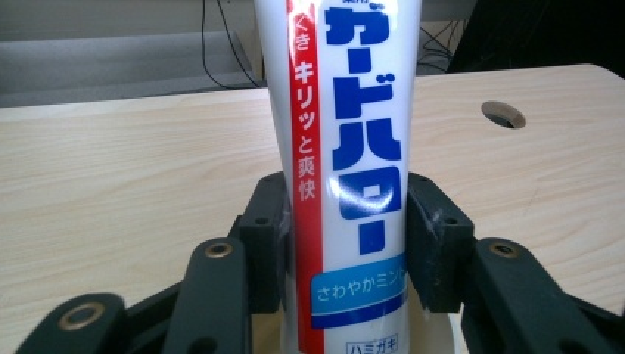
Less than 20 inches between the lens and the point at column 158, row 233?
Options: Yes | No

Yes

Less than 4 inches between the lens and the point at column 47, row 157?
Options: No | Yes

No

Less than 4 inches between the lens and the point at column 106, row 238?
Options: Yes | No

No

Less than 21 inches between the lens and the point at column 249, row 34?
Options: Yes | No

No

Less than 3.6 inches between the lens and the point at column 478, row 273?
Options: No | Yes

Yes

